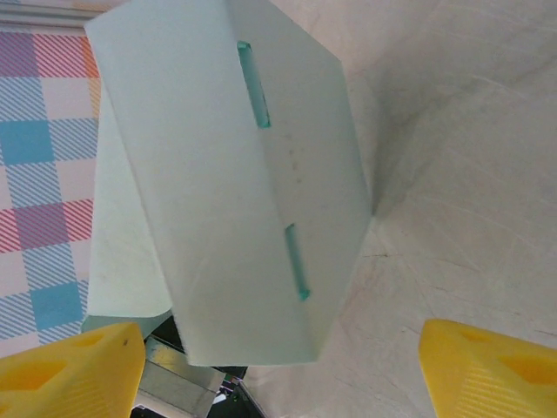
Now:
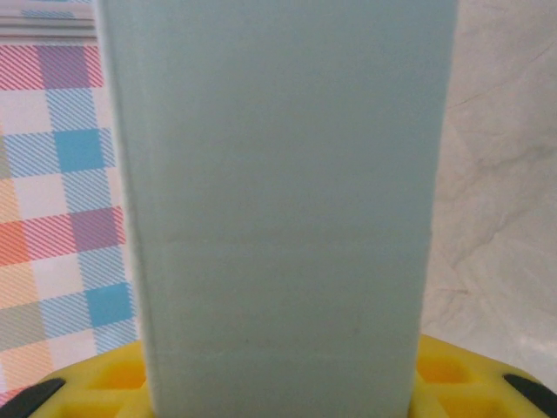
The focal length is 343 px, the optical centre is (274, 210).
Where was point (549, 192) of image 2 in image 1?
[447, 141]
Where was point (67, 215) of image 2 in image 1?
[11, 210]
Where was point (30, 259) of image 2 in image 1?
out of view
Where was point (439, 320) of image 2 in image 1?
[365, 288]
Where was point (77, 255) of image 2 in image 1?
[21, 253]
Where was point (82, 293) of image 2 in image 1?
[26, 294]
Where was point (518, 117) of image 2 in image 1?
[420, 71]
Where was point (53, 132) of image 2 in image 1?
[0, 123]
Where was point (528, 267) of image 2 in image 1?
[435, 220]
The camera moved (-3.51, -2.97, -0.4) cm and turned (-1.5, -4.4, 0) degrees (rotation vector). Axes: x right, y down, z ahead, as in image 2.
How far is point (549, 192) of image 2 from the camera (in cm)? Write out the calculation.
In image 1: (447, 141)
Lens distortion: small
With the camera's turn undone = (447, 141) rotated by (1.5, 4.4, 0) degrees = (483, 128)
Disparity in x = 483 - 549 = -66 px
Pixels from centre = 483 - 274 = 209 px
Depth = (focal length * move right - pixels from centre * move ahead) / disparity = (343 * (-3.51) - 209 * (-0.4)) / (-66) = (-1203.93 - (-83.6)) / (-66) = -1120.33 / (-66) = 17.0 cm
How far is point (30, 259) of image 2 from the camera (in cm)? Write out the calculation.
In image 1: out of view, so can't triangulate
Estimated depth ~ 70.4 cm
